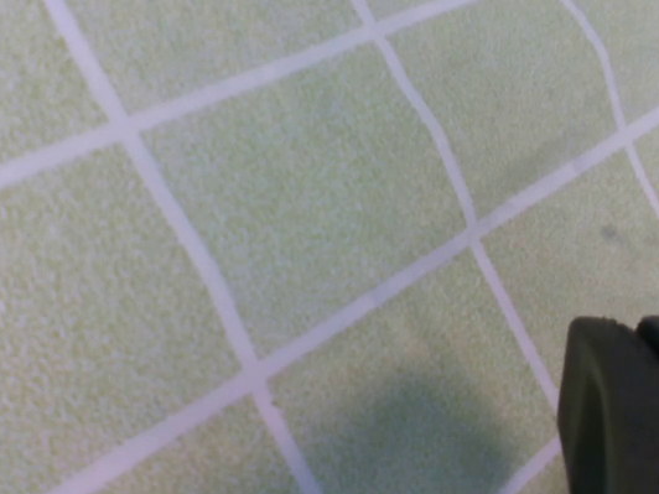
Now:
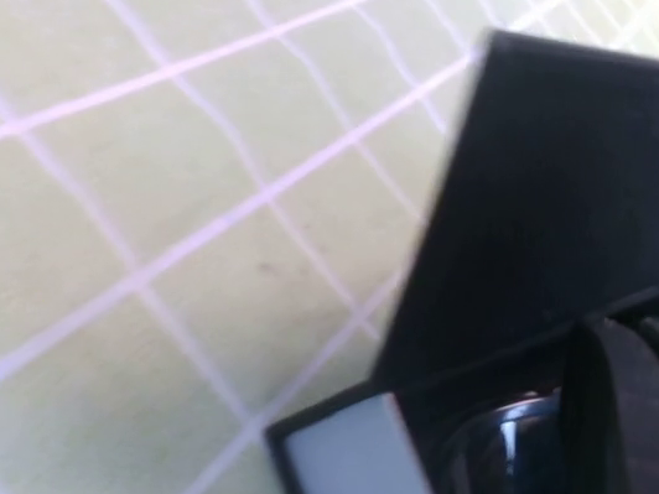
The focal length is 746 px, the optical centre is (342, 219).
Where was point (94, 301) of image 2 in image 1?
[429, 254]
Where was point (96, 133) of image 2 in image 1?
[454, 44]
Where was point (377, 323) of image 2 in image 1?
out of view
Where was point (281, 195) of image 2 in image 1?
[642, 139]
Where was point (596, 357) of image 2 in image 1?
on the gripper
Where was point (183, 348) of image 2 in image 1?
[511, 320]
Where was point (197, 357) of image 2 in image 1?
[524, 332]
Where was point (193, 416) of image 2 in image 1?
[512, 402]
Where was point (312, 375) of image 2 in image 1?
hidden
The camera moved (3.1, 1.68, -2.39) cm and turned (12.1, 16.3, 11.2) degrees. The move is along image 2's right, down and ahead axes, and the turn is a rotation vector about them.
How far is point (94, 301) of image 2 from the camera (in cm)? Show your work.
Same point in image 1: (429, 254)
Lens distortion: small
Corrected for the turn = (429, 254) rotated by (-12.1, -16.3, -11.2) degrees = (237, 419)
Parallax in x = 237 - 94 = 143 px
Pixels from centre = 237 - 342 = -105 px
Depth = (focal length × move right - pixels from centre × move ahead) / parallax = (746 × 3.1 - (-105) × (-2.39)) / 143 = (2312.6 - 250.95) / 143 = 2061.65 / 143 = 14.4 cm
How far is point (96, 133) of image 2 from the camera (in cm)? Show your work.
Same point in image 1: (454, 44)
Lens distortion: small
Corrected for the turn = (454, 44) rotated by (-12.1, -16.3, -11.2) degrees = (221, 207)
Parallax in x = 221 - 96 = 125 px
Pixels from centre = 221 - 342 = -121 px
Depth = (focal length × move right - pixels from centre × move ahead) / parallax = (746 × 3.1 - (-121) × (-2.39)) / 125 = (2312.6 - 289.19) / 125 = 2023.41 / 125 = 16.2 cm
